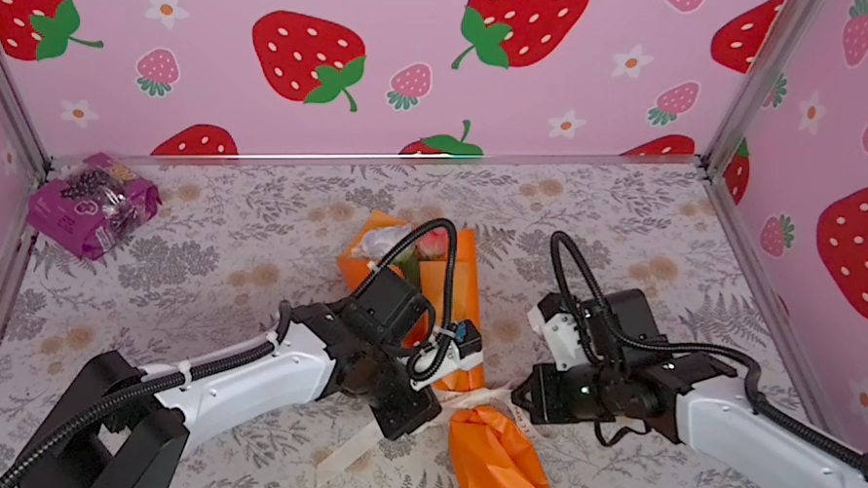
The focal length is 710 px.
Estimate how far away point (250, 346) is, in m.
0.585
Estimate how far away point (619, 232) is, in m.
1.147
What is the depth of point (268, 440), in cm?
92.1
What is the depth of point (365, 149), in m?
1.274
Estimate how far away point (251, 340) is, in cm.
59.5
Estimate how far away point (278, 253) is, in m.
1.118
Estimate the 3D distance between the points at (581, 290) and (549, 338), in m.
0.275
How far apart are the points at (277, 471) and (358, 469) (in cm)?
10.3
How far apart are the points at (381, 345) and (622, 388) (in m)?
0.239
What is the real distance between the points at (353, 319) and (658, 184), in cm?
75.0
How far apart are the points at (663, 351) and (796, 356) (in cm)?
50.5
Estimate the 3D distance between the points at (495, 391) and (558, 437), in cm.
11.7
